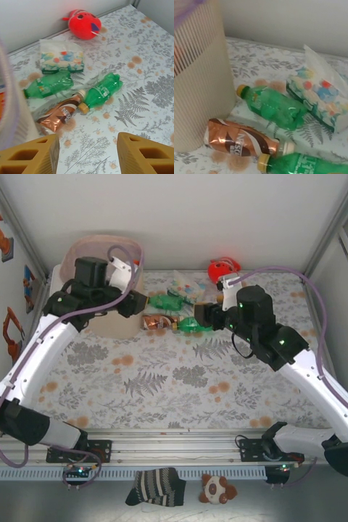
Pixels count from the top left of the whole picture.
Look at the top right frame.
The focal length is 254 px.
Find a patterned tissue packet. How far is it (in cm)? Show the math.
Location: (328, 92)
Opposite edges: (310, 110), (338, 73)
Size in the image = √((338 - 310)² + (110 - 73)²) = 46 px
Actual size ≈ 8.6 cm
Distance = focal length × actual size / size in the image = 254 × 8.6 / 46 = 47.5 cm
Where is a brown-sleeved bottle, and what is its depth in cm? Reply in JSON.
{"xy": [241, 139], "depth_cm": 44.5}
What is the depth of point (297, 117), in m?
0.462
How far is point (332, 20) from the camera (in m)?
0.581
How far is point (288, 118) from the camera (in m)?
0.454
